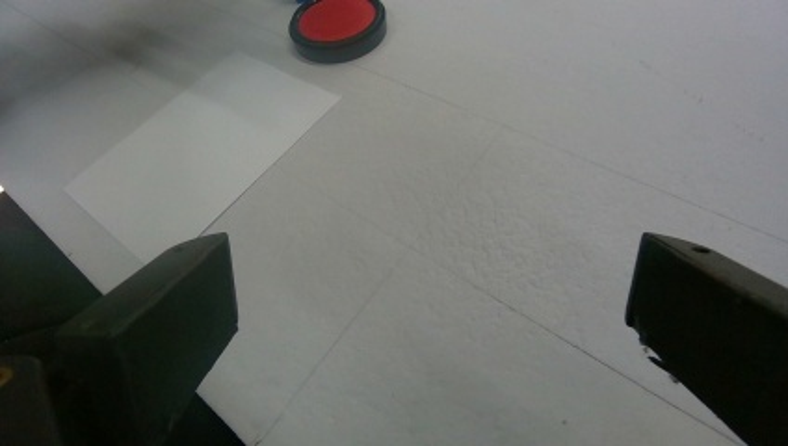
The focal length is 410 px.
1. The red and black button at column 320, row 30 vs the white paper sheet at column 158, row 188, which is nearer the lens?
white paper sheet
